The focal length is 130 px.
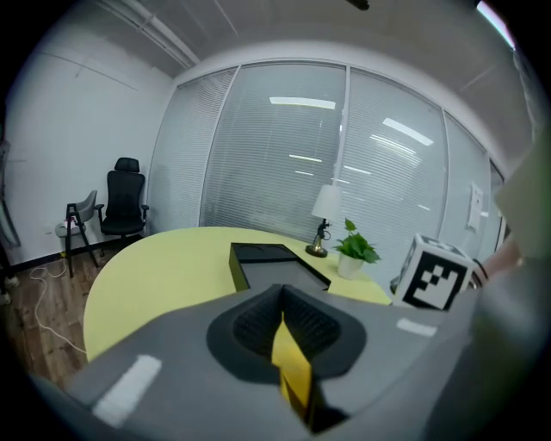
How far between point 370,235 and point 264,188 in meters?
0.866

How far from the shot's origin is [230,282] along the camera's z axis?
0.327m

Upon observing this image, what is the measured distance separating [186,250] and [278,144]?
35.75 inches

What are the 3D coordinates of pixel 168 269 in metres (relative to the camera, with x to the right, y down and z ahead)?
(-0.309, 0.140, 0.291)

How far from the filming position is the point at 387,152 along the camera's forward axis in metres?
0.732

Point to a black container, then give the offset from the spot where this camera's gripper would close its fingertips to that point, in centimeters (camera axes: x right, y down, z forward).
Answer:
(271, 263), offset (-2.4, 6.9, 24.6)

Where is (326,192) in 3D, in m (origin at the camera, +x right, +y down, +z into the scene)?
(0.251, -0.140, 0.630)

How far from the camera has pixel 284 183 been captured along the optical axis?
0.925 meters

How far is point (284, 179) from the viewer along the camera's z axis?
0.922 metres

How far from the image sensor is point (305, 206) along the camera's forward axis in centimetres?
91.0

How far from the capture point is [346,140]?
79.5cm

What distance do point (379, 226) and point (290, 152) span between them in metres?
0.849

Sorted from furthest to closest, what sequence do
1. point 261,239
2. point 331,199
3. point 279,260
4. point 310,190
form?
point 310,190 → point 261,239 → point 331,199 → point 279,260

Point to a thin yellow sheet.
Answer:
[292,366]

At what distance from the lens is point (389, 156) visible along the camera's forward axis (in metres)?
0.734

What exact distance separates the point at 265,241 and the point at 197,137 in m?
1.226

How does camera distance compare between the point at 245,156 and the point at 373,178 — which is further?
the point at 245,156

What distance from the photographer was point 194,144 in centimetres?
105.3

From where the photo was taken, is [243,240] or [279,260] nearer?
[279,260]
